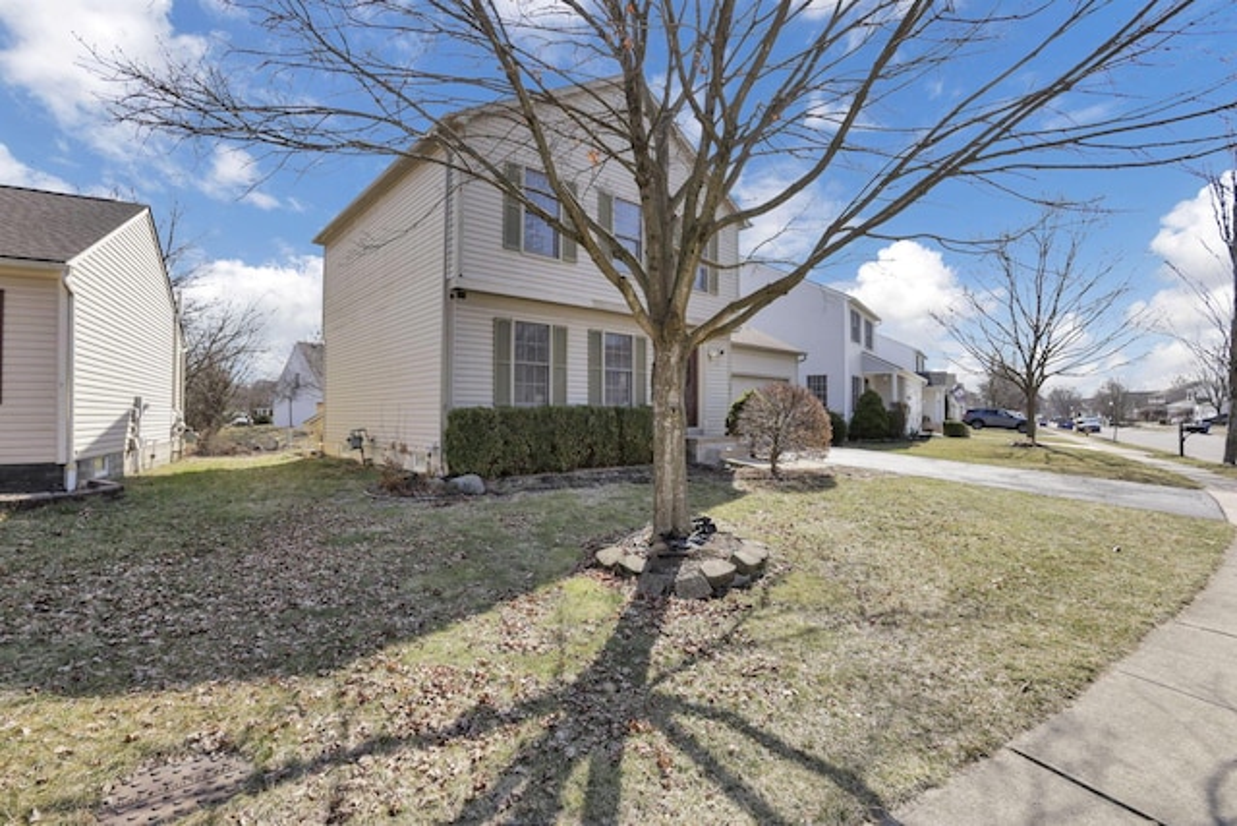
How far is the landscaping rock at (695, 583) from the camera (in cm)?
458.2
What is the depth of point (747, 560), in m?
4.988
